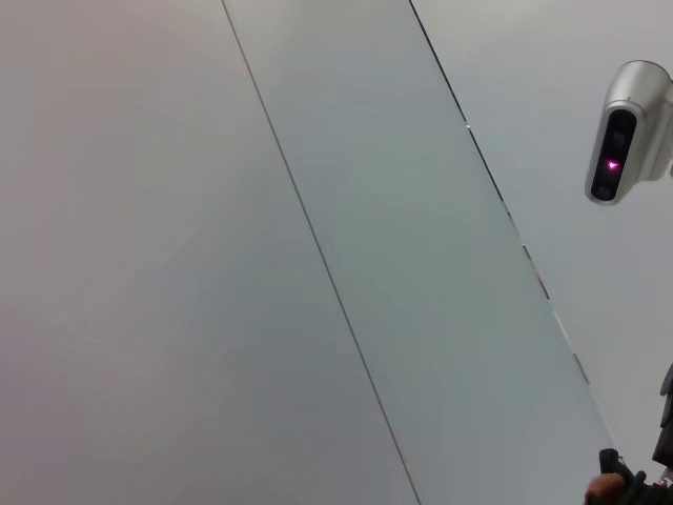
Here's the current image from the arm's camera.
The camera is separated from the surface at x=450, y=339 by 0.721 m.
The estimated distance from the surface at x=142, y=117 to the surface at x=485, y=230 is 0.486 m.
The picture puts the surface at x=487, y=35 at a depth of 0.897 m.
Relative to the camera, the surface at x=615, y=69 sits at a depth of 0.807 m.
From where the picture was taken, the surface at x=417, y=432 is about 0.630 m away.
